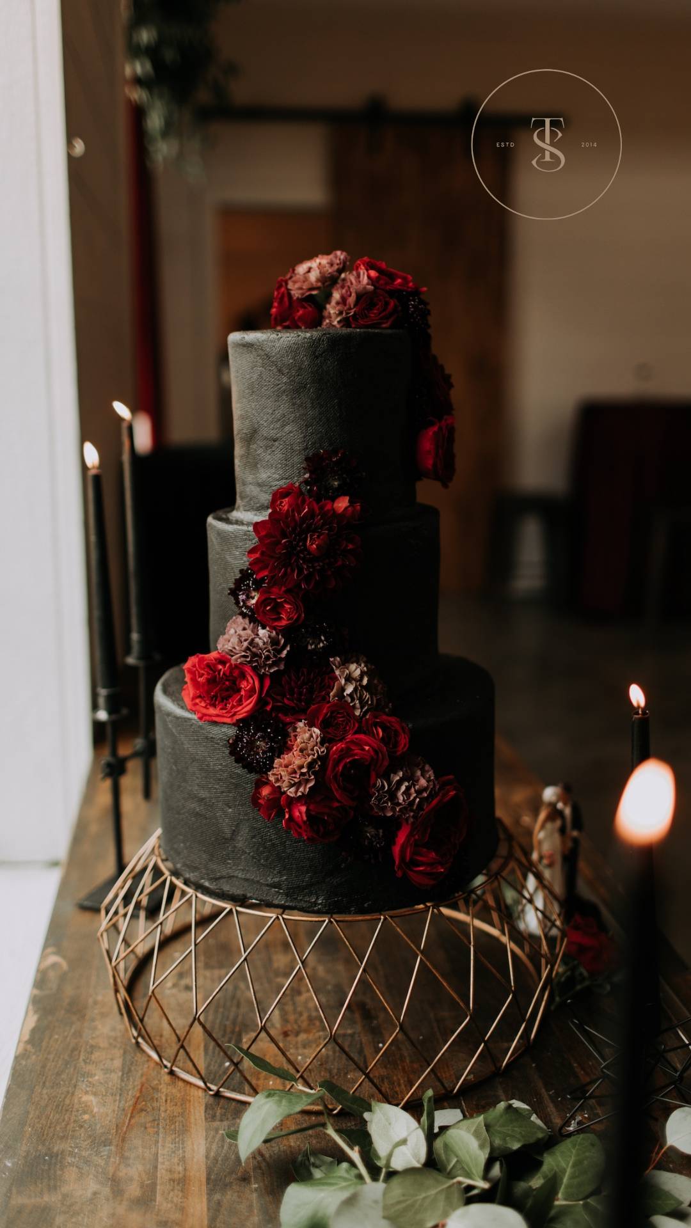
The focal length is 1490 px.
depth of the gold geometric cake stand
Give it in m. Return JSON.
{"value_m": 1.227}

What's the z-distance of the cascading floral arrangement at column 318, row 694 from the camera (m)? Return JSON.
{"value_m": 1.061}

Compute the depth of the cake bottom tier at column 288, row 861 in camera coordinates. Give it in m. Return JSON.
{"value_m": 1.069}

Depth estimate for the black taper candle at column 101, row 591, please. Give it in m. Return JSON.
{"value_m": 1.277}

the depth at the black wedding cake at column 327, row 651 (m)? Return JSON.
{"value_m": 1.075}

Estimate how far the cake bottom tier at column 288, row 861 lies from the spot at pixel column 422, row 401 in the physical scene. Give it in m. Return JSON.
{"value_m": 0.357}

